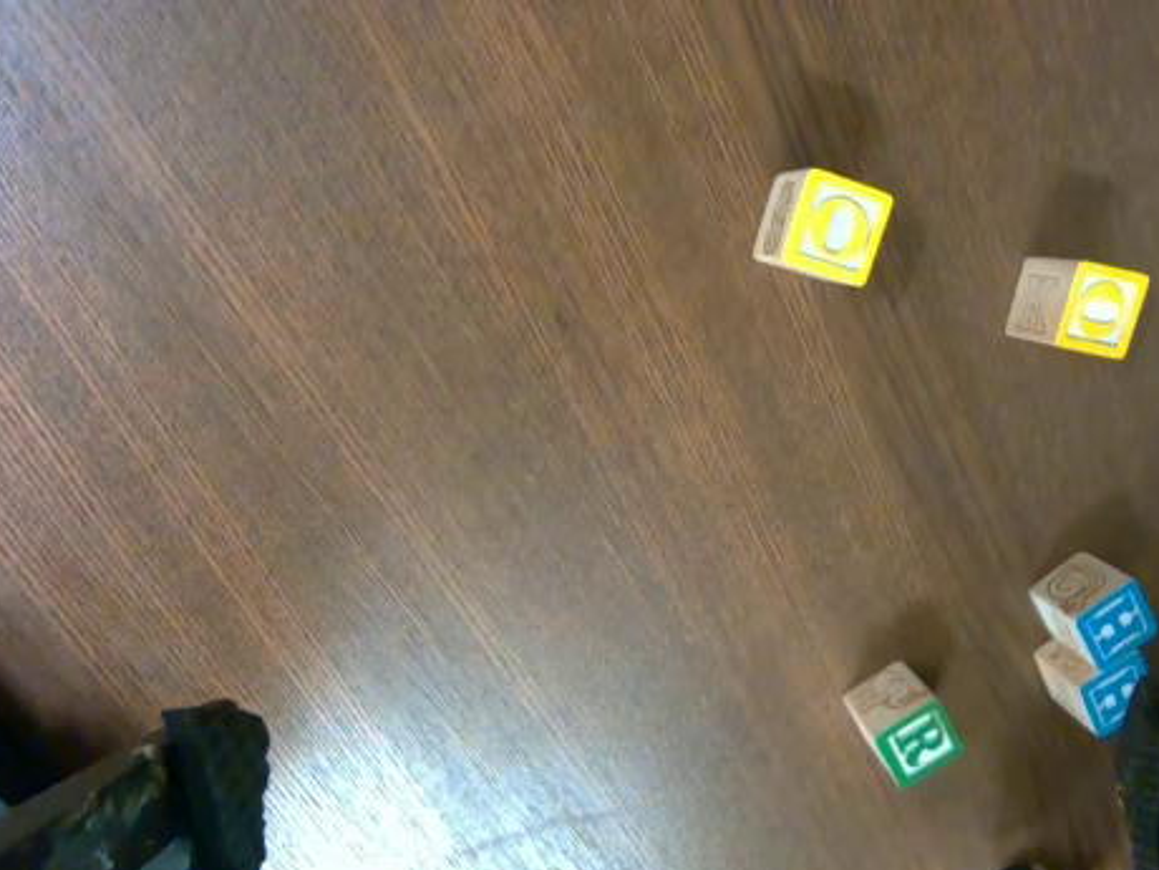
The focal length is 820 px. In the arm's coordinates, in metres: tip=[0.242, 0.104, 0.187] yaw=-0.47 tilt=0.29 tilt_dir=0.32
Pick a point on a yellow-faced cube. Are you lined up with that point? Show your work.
Yellow-faced cube: at (825, 223)
Spot straight below the gripper: (545, 408)
Error right in the picture ≈ 0.087 m
Error up in the picture ≈ 0.063 m
Picture right, in the arm's axes = (cos(yaw), sin(yaw)) = (cos(-0.47), sin(-0.47)) = (0.892, -0.453)
Picture up, in the arm's axes = (-sin(yaw), cos(yaw)) = (0.453, 0.892)
Move = error right × picture right + error up × picture up = 0.087 × (0.892, -0.453) + 0.063 × (0.453, 0.892) = (0.106, 0.017) m
Goal = tip + move = (0.242, 0.104) + (0.106, 0.017) = (0.348, 0.121) m
Distance to move = √(0.106² + 0.017²) = 0.107 m
Lined up (within 0.02 m)? 0.107 ≥ 0.02, so no
